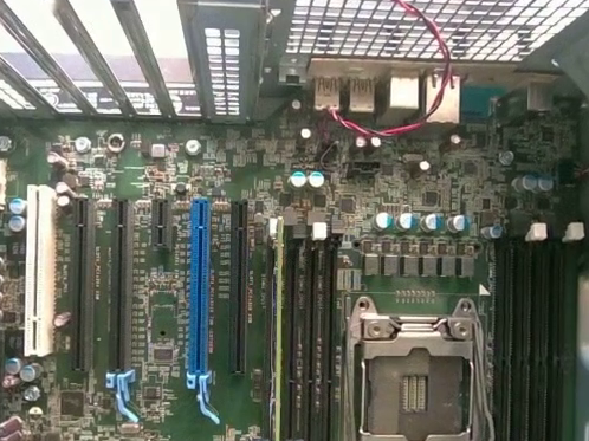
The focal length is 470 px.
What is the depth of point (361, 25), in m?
0.187
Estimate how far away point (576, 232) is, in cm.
23.5
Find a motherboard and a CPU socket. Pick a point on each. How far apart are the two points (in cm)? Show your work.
Motherboard: at (213, 287), depth ~ 24.7 cm
CPU socket: at (413, 396), depth ~ 24.8 cm
Gap in the image plane ~ 12.1 cm
Depth gap = 24.8 - 24.7 = 0.1 cm
Total distance = sqrt(gap in the image plane**2 + depth gap**2) = sqrt(12.1**2 + 0.1**2) = 12.1 cm
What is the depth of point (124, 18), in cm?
15.2
